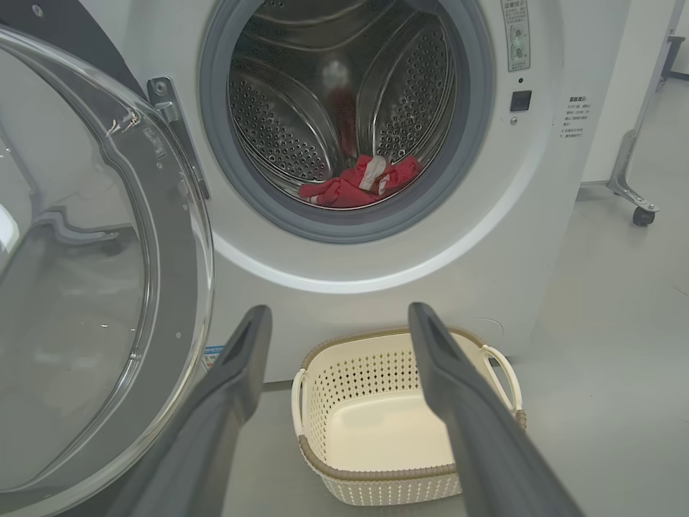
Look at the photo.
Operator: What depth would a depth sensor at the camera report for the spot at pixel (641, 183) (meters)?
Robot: 1.177 m
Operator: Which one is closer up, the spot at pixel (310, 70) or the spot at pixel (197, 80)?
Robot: the spot at pixel (197, 80)
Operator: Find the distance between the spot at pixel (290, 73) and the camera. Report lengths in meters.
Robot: 0.638 m
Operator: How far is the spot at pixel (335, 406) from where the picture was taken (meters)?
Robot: 0.560 m
